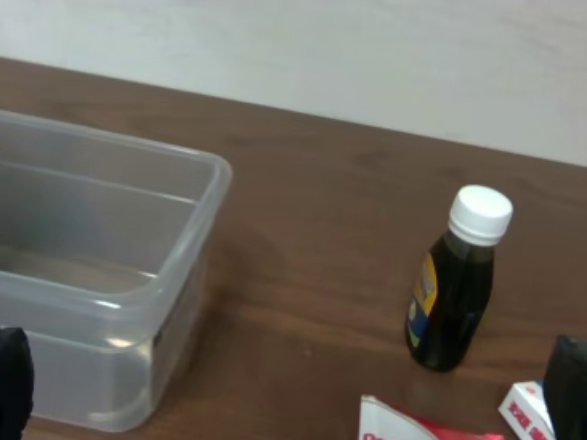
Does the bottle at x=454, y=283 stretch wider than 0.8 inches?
Yes.
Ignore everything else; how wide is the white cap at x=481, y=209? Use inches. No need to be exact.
Best guess: 1 inch.
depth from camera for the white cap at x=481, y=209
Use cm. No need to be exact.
About 27 centimetres from the camera.
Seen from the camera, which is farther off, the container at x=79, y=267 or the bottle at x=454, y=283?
The container lies farther out.
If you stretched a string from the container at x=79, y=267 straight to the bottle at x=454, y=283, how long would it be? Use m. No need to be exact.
My estimate is 0.24 metres.
